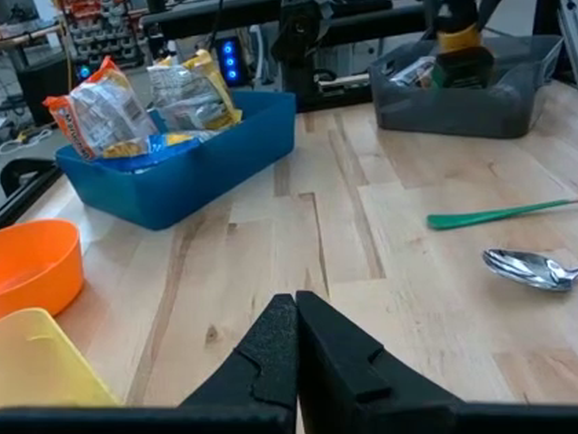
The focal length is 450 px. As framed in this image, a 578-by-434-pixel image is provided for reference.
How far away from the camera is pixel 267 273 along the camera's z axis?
359mm

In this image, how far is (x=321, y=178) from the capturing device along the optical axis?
50.1cm

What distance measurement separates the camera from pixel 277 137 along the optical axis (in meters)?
0.545

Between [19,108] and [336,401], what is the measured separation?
536.0 cm

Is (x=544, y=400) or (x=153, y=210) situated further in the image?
(x=153, y=210)

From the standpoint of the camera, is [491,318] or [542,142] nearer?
[491,318]

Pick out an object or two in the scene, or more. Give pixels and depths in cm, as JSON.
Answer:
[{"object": "bin", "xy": [482, 104], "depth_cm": 51.4}]

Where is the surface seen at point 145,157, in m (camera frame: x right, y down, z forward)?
(-0.149, -0.061, 0.453)

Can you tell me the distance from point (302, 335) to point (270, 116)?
460 mm

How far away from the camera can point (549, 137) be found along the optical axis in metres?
0.510

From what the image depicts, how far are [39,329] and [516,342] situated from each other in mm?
279

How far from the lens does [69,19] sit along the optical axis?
5062 millimetres

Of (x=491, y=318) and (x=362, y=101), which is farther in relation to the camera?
(x=362, y=101)

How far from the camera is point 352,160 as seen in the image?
1.739 feet

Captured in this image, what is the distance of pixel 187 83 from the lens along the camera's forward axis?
0.541m

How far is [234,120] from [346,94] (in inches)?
8.80

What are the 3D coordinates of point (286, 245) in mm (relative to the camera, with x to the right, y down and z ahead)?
(-2, 26, 392)

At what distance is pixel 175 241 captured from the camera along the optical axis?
1.383 feet
